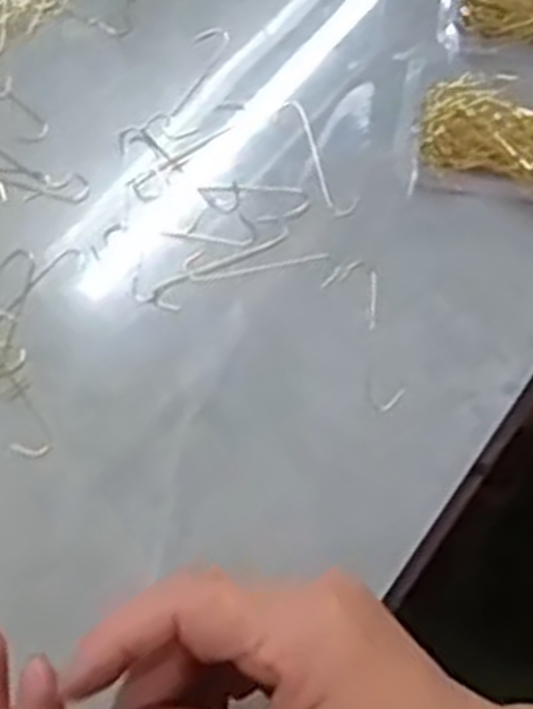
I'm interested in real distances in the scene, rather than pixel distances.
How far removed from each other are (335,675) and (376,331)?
0.167 metres

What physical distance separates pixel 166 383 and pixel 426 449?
0.103m

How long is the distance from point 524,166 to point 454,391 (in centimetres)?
10.0

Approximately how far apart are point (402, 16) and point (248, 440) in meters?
0.213

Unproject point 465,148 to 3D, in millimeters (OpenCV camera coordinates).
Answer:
(85, -87, 454)

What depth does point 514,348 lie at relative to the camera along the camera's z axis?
0.433 meters

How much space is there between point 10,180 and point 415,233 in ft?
0.578

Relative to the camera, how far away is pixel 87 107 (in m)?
0.484

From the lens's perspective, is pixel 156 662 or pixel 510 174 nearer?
pixel 156 662

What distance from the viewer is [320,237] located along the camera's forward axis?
1.482 ft

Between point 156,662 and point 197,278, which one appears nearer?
point 156,662

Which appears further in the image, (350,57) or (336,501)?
(350,57)

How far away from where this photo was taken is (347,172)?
462 millimetres

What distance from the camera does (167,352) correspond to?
1.432ft

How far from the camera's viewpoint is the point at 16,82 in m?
0.491

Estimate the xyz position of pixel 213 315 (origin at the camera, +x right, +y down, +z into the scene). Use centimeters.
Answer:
(-2.1, -1.6, 44.3)

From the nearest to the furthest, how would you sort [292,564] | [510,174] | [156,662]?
[156,662] < [292,564] < [510,174]

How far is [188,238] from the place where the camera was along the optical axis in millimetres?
457

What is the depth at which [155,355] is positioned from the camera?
436 mm

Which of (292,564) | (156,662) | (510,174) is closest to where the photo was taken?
(156,662)

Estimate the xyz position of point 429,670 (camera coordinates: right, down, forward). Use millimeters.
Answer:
(46, 88, 325)

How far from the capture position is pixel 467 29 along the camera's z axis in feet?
1.597

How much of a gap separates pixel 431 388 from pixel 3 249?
0.184 metres
